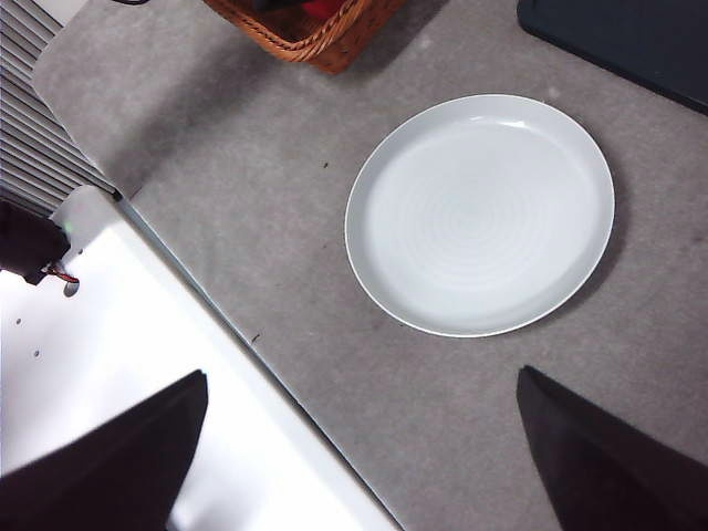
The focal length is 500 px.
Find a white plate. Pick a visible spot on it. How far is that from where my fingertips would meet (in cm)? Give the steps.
Where the fingertips would meet: pixel (366, 383), depth ≈ 12.3 cm
White plate: pixel (480, 209), depth ≈ 36.3 cm
Forward = object depth − fingertip depth = 36.3 − 12.3 = 24.0 cm
Right of the fingertips ≈ 8.5 cm
Down from the fingertips ≈ -6.9 cm
Total distance = √(forward² + right² + down²) = √(24.0² + 8.5² + (-6.9)²) = 26.4 cm
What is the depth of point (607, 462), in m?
0.084
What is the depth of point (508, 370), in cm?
32.3
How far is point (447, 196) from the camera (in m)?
0.376
